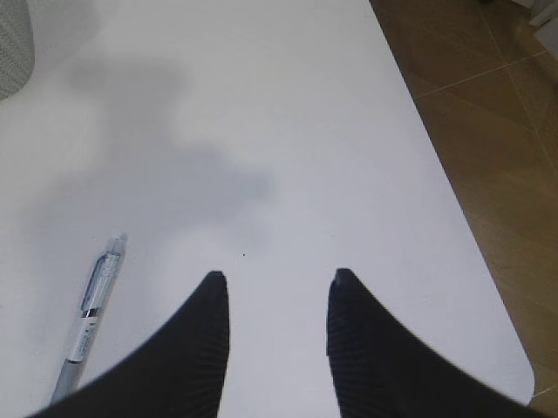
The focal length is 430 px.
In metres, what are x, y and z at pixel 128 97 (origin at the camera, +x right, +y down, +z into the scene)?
(-0.130, -0.082, 0.367)

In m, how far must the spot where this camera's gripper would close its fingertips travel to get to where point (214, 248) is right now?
0.238

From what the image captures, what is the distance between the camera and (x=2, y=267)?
33.7cm

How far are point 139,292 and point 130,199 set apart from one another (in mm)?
75

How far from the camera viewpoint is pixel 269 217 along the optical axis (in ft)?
1.179

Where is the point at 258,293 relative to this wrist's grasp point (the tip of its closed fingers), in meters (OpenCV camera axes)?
(-0.017, 0.057, 0.228)

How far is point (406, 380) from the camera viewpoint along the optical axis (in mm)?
69

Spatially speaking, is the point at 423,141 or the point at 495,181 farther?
the point at 495,181

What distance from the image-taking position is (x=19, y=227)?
343 millimetres

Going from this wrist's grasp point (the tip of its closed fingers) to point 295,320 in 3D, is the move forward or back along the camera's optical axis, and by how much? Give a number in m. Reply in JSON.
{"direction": "forward", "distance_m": 0.227}

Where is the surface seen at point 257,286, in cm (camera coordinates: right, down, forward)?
(-1.9, 7.7, 35.0)

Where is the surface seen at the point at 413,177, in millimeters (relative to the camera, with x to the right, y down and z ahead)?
(116, -14, 375)

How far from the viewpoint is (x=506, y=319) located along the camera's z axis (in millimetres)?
364

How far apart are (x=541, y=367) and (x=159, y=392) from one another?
3.983ft

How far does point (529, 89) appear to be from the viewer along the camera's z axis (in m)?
1.129

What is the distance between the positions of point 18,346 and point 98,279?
0.078 m

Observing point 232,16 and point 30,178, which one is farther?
point 232,16

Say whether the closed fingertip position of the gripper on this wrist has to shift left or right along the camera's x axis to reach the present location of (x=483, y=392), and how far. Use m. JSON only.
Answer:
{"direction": "right", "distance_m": 0.032}

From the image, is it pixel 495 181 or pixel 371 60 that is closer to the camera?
pixel 371 60

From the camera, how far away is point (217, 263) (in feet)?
1.149

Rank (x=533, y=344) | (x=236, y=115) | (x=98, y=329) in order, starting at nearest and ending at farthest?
1. (x=98, y=329)
2. (x=236, y=115)
3. (x=533, y=344)

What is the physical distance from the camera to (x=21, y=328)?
1.087ft

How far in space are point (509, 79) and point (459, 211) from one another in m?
0.929

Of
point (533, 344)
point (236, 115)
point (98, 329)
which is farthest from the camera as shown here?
point (533, 344)

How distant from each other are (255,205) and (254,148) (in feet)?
0.162

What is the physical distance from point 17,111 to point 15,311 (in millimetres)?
161

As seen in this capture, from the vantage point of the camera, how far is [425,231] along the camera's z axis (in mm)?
368
